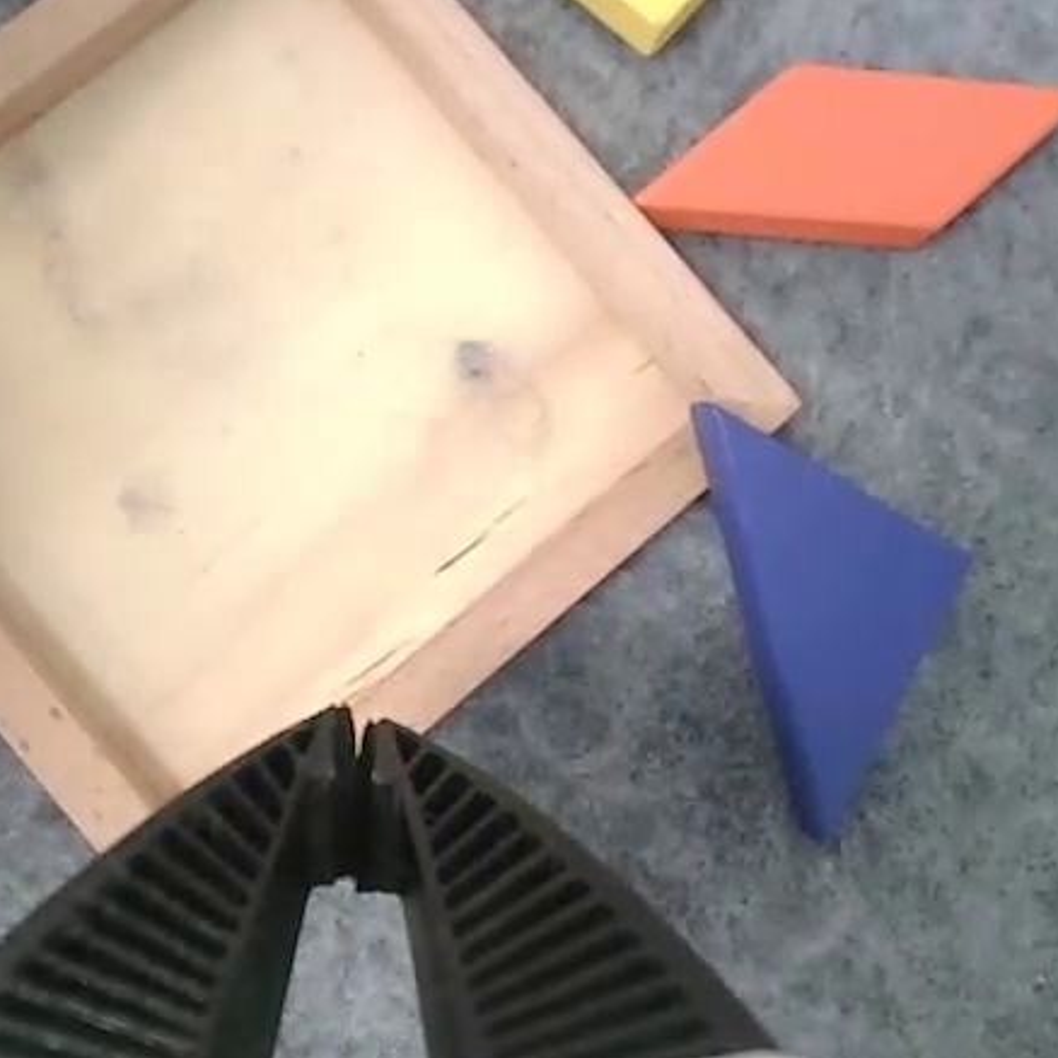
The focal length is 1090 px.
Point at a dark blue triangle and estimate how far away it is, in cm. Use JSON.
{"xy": [827, 597], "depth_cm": 16.4}
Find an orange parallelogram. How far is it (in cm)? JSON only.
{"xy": [851, 160], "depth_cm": 17.5}
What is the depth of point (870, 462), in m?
0.176
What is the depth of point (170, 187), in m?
0.176
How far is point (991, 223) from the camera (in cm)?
18.1
